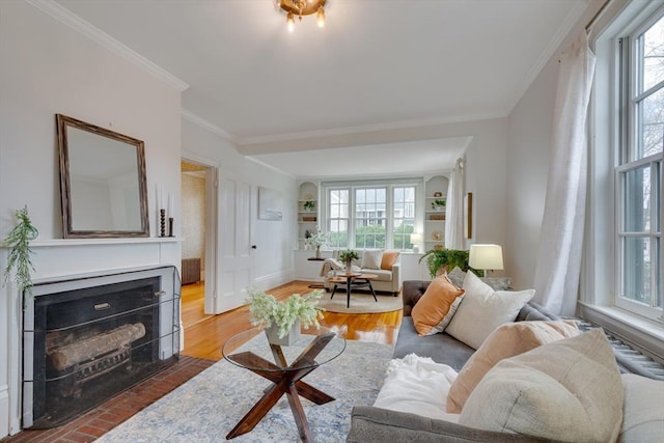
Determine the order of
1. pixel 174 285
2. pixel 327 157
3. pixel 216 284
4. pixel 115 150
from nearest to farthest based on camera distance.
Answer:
pixel 115 150, pixel 174 285, pixel 216 284, pixel 327 157

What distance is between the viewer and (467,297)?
2.18m

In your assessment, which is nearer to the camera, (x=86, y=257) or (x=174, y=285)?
(x=86, y=257)

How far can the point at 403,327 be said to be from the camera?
241 centimetres

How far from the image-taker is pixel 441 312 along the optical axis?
7.33ft

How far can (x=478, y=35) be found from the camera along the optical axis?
2227 millimetres

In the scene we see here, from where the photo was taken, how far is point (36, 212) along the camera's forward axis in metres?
1.90

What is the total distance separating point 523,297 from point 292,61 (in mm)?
2455

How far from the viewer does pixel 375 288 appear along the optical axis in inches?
224

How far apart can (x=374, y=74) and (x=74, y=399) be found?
333cm

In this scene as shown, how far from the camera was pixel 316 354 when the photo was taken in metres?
1.88

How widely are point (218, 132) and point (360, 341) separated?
10.8 ft

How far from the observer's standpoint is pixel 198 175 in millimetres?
7156

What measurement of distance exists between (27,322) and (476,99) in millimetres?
4104

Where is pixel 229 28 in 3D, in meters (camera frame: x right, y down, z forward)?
(-0.72, -1.36, 2.15)

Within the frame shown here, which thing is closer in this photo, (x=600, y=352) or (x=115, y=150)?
(x=600, y=352)

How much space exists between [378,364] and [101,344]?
2.15 metres

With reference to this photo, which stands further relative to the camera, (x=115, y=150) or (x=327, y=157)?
(x=327, y=157)

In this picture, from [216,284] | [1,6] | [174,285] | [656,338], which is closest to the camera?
[656,338]

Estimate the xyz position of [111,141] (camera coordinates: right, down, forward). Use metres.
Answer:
(-1.69, -0.61, 2.35)

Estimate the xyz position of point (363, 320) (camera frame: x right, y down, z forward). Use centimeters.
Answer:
(42, 132, 409)

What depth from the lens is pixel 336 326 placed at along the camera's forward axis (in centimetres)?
382

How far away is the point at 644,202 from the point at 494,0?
143cm
